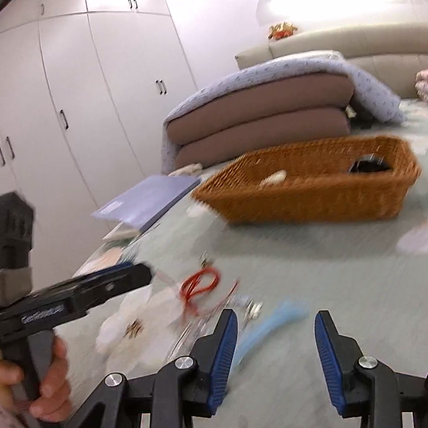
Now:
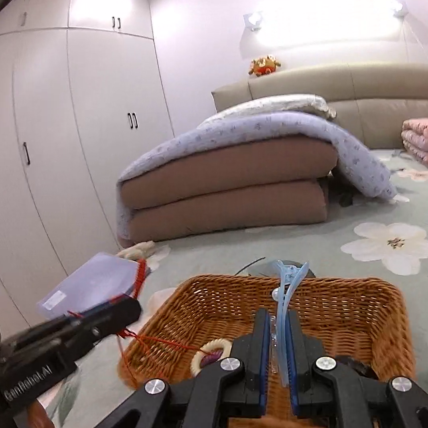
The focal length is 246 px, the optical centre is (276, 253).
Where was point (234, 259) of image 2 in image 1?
hidden
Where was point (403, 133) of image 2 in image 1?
[417, 84]
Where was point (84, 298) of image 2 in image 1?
[140, 202]
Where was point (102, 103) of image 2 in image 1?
[130, 73]
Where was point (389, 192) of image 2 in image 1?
[400, 116]
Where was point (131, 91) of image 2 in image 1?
[157, 62]
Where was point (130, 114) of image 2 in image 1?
[158, 82]
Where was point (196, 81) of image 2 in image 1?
[218, 49]
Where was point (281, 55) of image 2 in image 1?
[296, 21]
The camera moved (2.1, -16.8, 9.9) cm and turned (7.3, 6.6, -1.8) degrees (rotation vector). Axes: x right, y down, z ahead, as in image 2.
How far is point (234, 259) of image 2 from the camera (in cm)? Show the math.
In image 1: hidden, so can't triangulate
Estimated depth ≈ 51.3 cm
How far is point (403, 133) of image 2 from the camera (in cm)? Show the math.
In image 1: (417, 84)
Lens distortion: too large to triangulate
Estimated depth ≈ 117.9 cm
